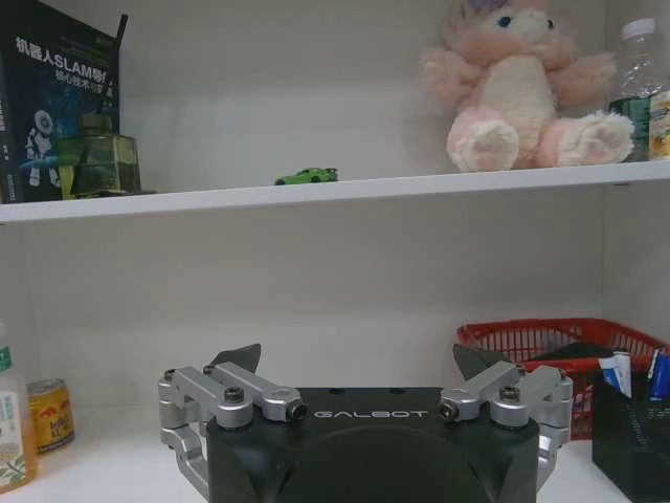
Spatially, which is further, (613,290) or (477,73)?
(613,290)

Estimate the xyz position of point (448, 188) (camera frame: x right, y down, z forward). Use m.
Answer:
(0.116, -0.071, 0.424)

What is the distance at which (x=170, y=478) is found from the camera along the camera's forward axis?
51.4 cm

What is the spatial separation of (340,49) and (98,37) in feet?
1.19

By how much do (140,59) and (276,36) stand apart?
0.721 feet

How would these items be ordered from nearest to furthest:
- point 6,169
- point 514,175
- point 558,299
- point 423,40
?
point 514,175
point 6,169
point 423,40
point 558,299

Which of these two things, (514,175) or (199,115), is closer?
(514,175)

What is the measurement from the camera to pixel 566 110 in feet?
1.81

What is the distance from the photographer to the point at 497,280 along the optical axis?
26.51 inches

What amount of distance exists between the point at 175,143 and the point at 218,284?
0.786 feet

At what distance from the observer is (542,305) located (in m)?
0.68

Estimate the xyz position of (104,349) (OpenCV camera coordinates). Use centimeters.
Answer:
(-40.2, 16.0, 70.8)

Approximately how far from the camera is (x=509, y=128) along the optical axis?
1.414 ft

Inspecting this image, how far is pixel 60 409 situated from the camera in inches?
23.20

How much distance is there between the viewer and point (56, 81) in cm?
54.4

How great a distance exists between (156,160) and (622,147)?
64.3cm

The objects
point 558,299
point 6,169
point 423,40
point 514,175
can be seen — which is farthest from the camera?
point 558,299

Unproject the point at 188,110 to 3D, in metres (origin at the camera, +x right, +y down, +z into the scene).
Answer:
(-0.235, -0.234, 0.655)

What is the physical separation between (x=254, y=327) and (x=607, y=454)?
1.679ft

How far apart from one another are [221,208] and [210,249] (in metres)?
0.25

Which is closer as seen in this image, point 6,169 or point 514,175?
point 514,175

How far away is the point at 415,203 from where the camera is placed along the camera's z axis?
26.08 inches

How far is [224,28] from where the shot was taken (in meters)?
0.64
